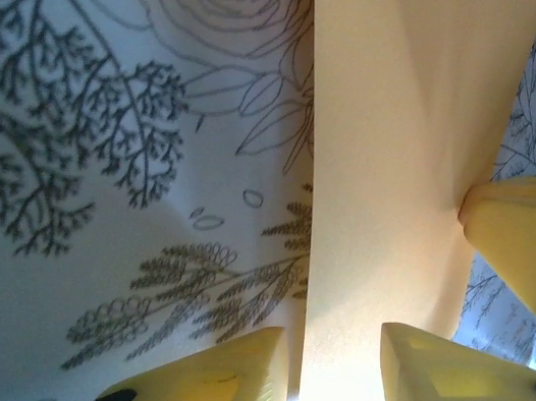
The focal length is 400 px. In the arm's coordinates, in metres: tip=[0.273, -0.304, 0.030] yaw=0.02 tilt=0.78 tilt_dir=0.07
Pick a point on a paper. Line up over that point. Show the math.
Paper: at (424, 36)
Going straight down, the gripper lands at: (298, 317)
Error right in the picture ≈ 0.041 m
Error up in the picture ≈ 0.066 m
Picture right, in the arm's axes = (cos(yaw), sin(yaw)) = (cos(0.02), sin(0.02)) = (1.000, 0.020)
Picture up, in the arm's axes = (-sin(yaw), cos(yaw)) = (-0.020, 1.000)
Move = error right × picture right + error up × picture up = 0.041 × (1.000, 0.020) + 0.066 × (-0.020, 1.000) = (0.040, 0.067) m
New position = tip + move = (0.273, -0.304) + (0.040, 0.067) = (0.313, -0.237) m
Length of the move = √(0.040² + 0.067²) = 0.078 m
Already lined up (within 0.02 m)? 0.078 ≥ 0.02, so no
